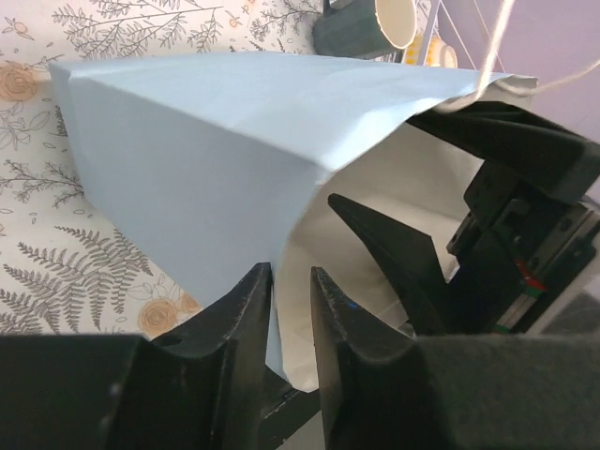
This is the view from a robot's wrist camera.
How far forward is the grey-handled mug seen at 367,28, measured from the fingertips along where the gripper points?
35.4 cm
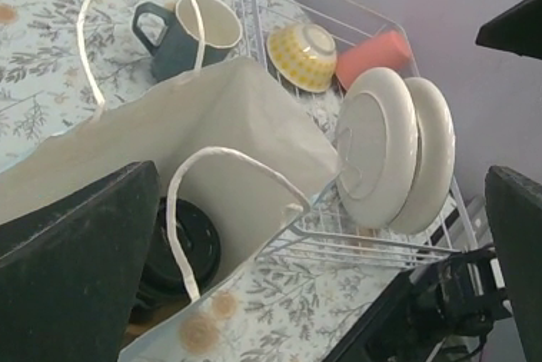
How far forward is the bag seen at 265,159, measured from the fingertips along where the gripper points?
16.7 cm
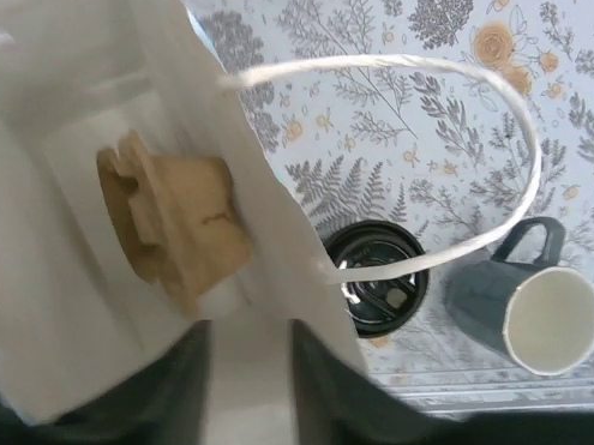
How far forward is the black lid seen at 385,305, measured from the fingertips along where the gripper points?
11.9 cm
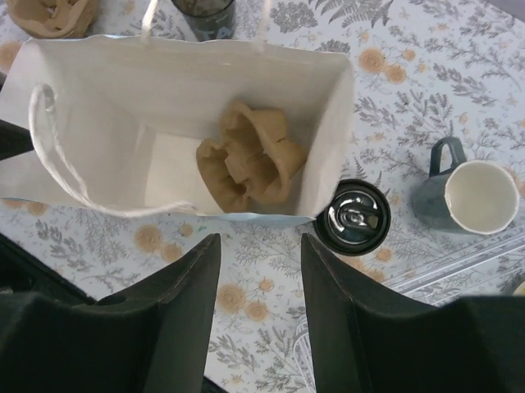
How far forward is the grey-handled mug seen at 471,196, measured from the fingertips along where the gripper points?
17.0 cm
